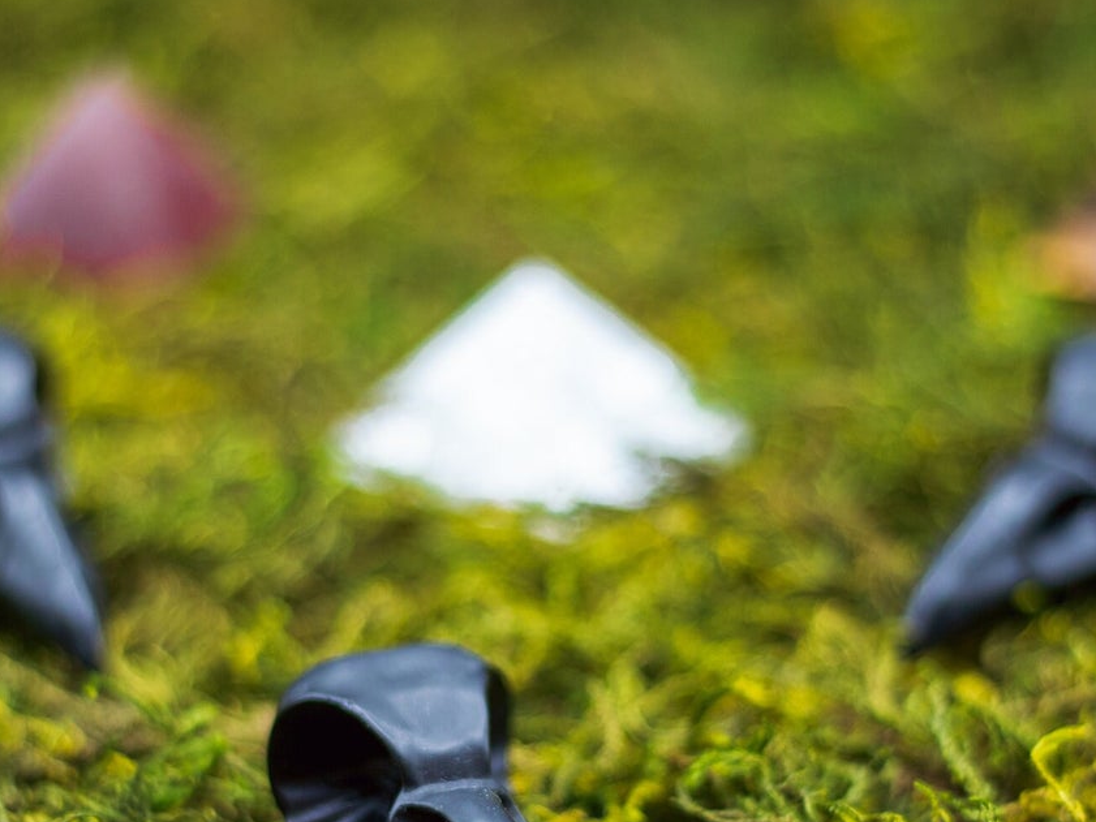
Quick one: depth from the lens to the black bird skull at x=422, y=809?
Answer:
15.1 cm
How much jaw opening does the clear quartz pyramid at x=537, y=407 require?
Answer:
2.4 cm
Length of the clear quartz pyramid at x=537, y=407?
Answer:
3.8 cm
